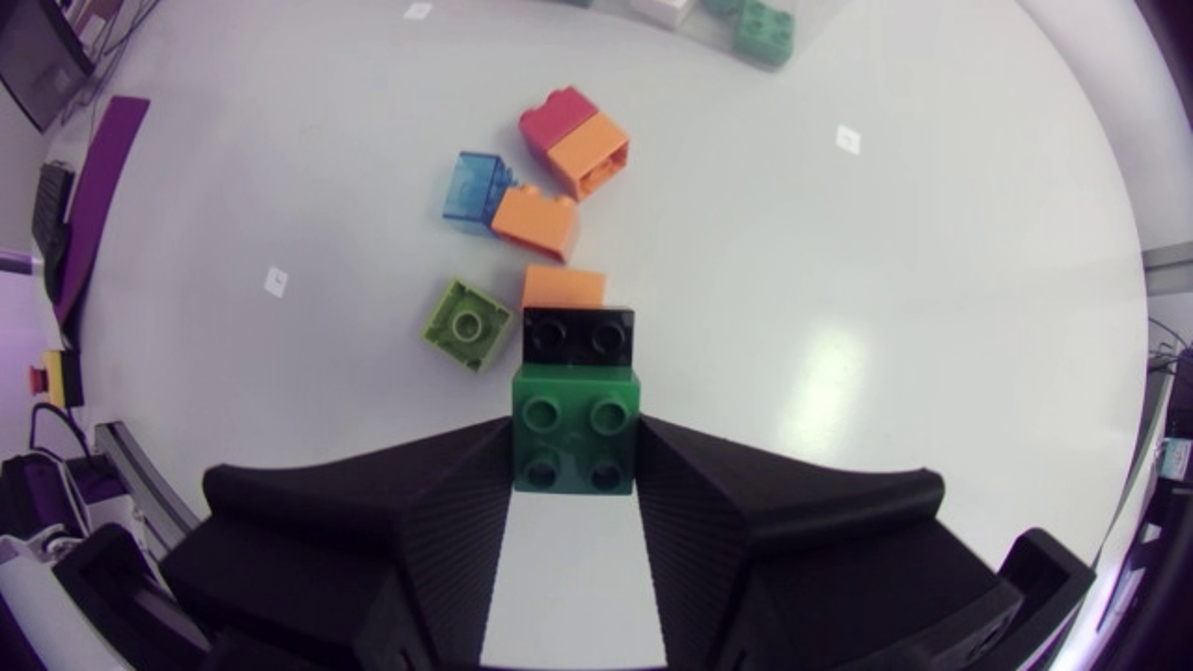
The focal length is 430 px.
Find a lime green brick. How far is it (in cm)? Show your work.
Pixel: (466, 319)
Edges: (449, 355), (489, 296)
Apparent size = √((489 - 449)² + (355 - 296)²) = 71 px
True size ≈ 3.2 cm
Distance = focal length · true size / apparent size = 430 · 3.2 / 71 = 19.4 cm
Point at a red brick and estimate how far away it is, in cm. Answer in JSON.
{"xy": [556, 123], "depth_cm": 17.0}
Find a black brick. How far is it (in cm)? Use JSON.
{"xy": [578, 338], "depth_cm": 10.8}
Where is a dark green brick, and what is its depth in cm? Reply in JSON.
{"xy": [578, 435], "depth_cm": 9.4}
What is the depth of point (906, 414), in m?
0.18
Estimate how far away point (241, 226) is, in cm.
21.3
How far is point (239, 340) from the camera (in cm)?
20.7
